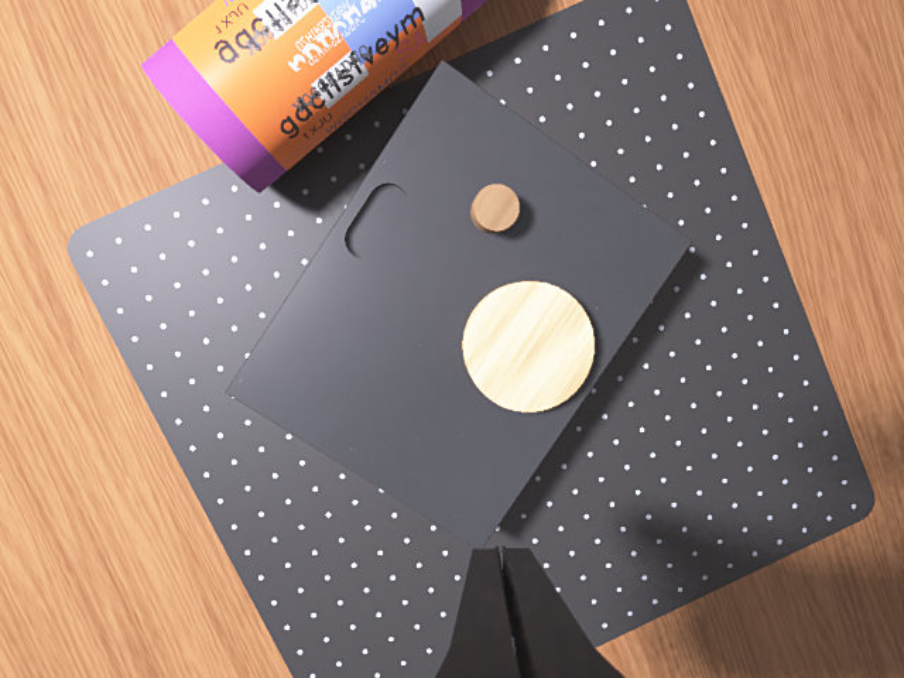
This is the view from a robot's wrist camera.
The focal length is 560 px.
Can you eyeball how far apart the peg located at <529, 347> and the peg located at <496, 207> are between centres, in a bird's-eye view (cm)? 5.8 cm
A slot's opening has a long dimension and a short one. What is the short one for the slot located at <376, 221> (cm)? 1.6 cm
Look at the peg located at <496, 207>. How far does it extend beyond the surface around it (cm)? 1.3 cm
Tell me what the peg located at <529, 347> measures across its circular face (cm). 5.4 cm
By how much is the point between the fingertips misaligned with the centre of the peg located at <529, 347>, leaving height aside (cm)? 5.9 cm
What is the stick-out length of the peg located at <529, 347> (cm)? 0.9 cm
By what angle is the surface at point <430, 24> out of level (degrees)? 69 degrees
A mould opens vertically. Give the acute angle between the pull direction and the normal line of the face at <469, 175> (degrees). 0 degrees
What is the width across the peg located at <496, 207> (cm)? 1.8 cm
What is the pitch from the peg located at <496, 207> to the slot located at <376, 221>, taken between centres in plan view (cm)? 4.8 cm
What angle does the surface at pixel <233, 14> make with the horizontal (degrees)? 23 degrees
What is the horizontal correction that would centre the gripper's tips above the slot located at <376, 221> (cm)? 11.2 cm
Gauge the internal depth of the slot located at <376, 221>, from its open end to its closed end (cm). 0.4 cm
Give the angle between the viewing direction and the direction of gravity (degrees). 6 degrees
